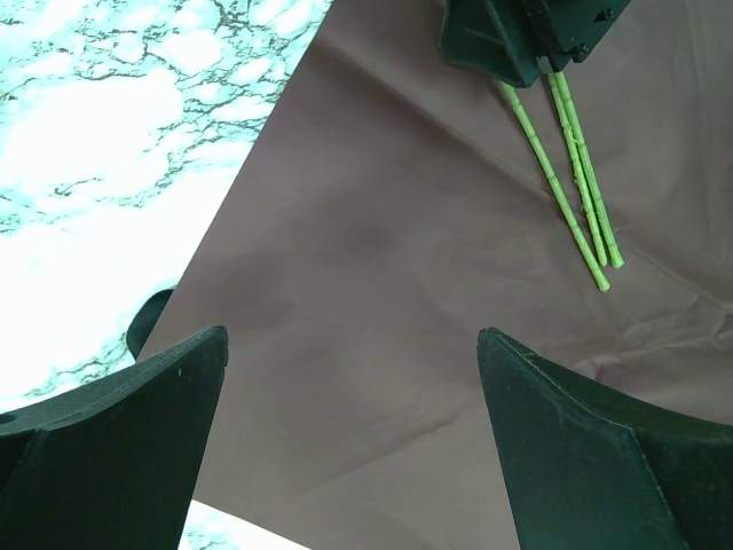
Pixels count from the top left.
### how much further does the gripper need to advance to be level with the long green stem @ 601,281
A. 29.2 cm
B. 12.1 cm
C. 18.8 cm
B

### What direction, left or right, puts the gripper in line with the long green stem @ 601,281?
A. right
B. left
A

